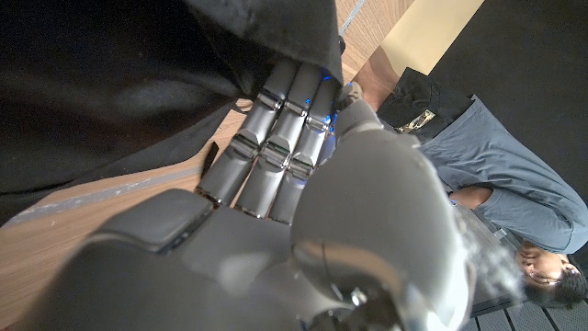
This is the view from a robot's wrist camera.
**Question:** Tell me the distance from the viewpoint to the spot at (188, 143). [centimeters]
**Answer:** It's roughly 24.6 centimeters from the lens.

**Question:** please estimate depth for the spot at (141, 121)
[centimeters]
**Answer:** 18.8 centimeters from the camera.

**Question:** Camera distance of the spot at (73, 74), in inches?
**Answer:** Its depth is about 5.4 inches.

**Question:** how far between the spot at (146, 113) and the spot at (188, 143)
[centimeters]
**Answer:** Roughly 6.3 centimeters.

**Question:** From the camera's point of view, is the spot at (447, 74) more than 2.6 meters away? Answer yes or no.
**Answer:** no

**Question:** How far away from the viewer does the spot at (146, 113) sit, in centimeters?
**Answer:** That's 18.6 centimeters.

